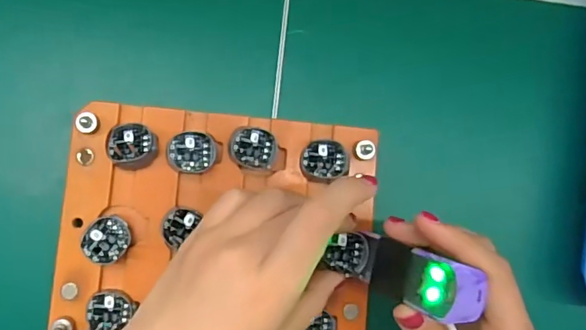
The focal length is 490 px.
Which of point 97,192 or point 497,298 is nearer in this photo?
point 497,298

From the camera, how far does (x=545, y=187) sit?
0.353 meters

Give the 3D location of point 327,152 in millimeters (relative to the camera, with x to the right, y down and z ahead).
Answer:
(20, -8, 308)

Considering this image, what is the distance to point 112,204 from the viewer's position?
0.293m

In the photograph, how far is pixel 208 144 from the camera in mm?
299

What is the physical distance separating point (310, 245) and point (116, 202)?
0.144 meters

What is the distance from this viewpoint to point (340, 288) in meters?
0.313

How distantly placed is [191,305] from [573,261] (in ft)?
0.873

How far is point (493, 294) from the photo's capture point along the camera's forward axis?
0.235 metres

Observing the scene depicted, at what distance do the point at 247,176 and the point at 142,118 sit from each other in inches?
2.93

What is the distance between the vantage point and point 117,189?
0.294 m

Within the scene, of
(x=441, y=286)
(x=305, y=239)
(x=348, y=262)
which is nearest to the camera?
(x=305, y=239)

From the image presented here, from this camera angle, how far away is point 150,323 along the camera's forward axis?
218mm

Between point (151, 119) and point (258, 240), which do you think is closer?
point (258, 240)

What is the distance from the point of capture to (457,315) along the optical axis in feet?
0.727

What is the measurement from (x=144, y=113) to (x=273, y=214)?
0.119 meters

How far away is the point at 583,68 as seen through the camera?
0.343 metres

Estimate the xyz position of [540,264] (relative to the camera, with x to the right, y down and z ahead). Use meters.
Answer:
(0.168, 0.067, 0.354)

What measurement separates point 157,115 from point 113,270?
0.098 m

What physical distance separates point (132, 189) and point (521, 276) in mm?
272

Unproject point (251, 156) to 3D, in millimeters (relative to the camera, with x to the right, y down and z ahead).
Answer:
(-26, -6, 299)

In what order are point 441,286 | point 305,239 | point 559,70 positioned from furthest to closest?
point 559,70, point 441,286, point 305,239

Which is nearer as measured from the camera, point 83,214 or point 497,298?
point 497,298
